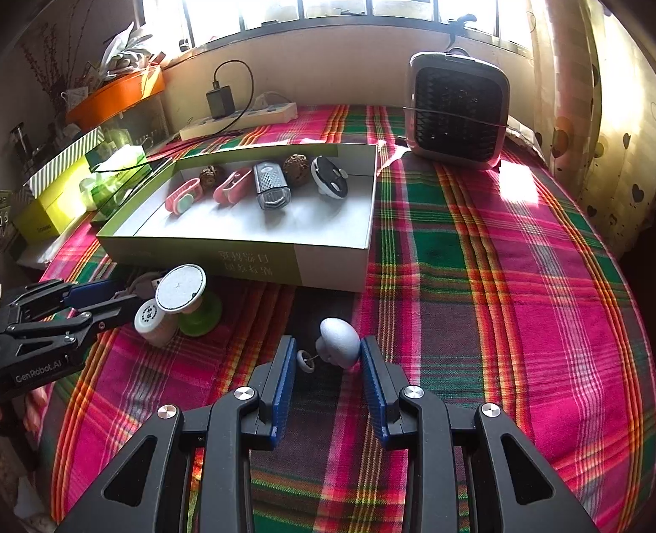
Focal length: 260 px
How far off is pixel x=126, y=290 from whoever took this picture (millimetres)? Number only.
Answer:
160
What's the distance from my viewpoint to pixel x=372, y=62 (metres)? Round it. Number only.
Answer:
0.41
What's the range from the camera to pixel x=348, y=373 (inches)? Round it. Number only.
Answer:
5
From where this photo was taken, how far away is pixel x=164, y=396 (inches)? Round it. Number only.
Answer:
4
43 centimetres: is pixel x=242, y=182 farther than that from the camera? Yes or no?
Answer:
no
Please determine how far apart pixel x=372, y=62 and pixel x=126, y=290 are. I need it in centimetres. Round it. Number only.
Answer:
57
